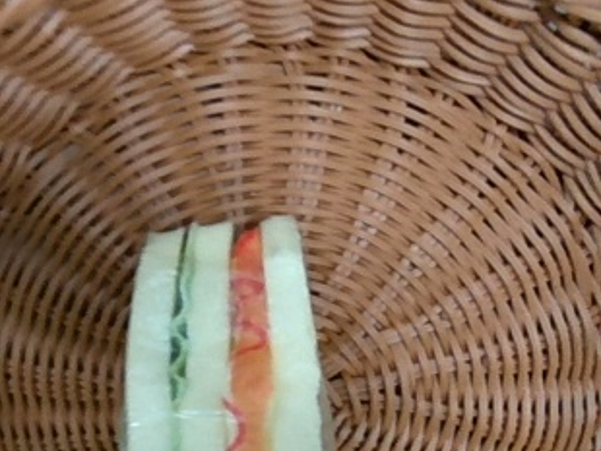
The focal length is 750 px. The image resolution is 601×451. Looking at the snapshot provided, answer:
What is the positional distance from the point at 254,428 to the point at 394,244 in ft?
0.269

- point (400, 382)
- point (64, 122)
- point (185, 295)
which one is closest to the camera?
point (185, 295)

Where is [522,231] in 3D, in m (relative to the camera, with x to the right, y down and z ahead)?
(0.068, 0.002, 0.244)

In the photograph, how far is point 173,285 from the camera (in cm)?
21.0

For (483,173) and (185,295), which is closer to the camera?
(185,295)

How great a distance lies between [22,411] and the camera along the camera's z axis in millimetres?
242

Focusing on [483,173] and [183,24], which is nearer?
[183,24]

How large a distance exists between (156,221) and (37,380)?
6.8 centimetres

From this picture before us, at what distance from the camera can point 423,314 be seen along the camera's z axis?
0.245 meters

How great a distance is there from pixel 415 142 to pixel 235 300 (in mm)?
78

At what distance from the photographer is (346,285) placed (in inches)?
9.52

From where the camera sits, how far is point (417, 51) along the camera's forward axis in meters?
0.228

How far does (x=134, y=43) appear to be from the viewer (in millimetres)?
216

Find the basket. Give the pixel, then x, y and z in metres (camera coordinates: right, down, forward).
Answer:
(505, 184), at (0.061, -0.012, 0.241)

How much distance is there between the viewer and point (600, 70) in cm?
21.0

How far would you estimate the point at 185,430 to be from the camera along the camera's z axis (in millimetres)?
185

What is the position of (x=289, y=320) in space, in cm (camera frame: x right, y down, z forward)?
(-0.3, 2.6, 20.3)

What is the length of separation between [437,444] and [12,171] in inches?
6.49
